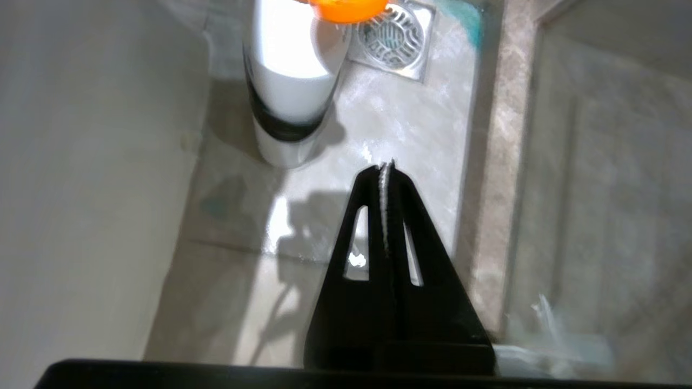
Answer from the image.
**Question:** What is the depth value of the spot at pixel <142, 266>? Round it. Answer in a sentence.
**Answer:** From the viewpoint of this photo, the spot at pixel <142, 266> is 35 cm away.

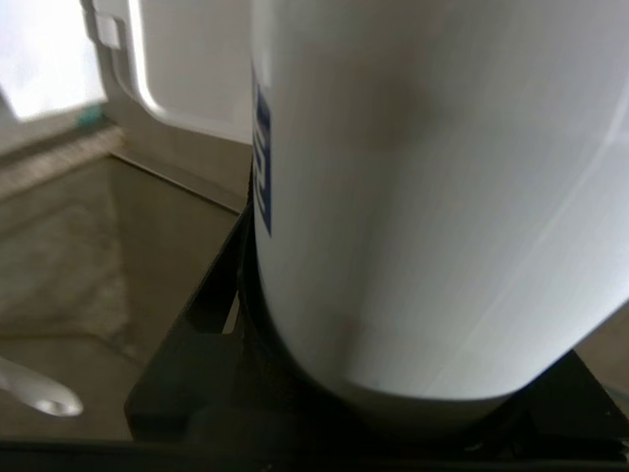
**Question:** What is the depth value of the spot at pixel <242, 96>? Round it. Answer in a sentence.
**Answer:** From the viewpoint of this photo, the spot at pixel <242, 96> is 27 cm away.

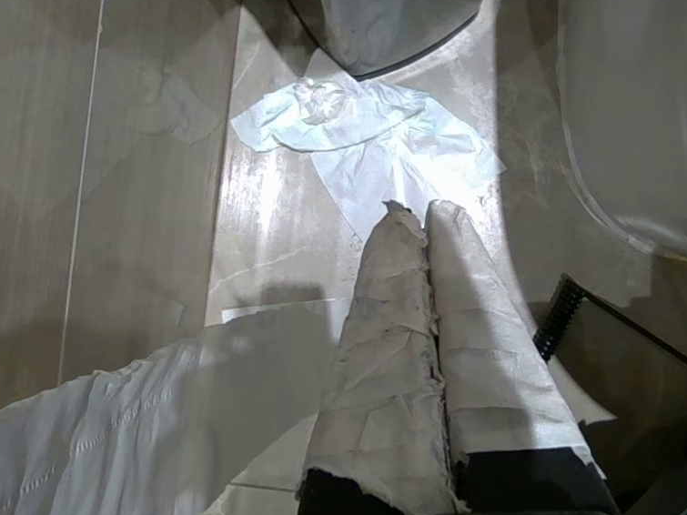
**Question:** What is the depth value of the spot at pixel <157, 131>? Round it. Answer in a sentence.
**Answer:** From the viewpoint of this photo, the spot at pixel <157, 131> is 44 cm away.

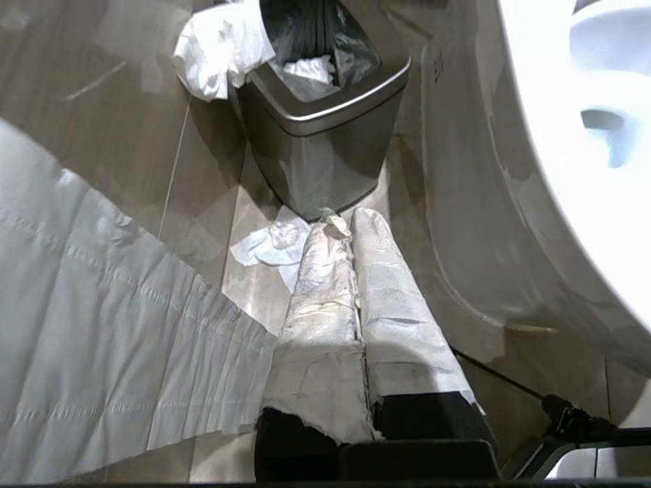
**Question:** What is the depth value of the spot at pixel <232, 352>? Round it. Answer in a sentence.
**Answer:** From the viewpoint of this photo, the spot at pixel <232, 352> is 37 cm away.

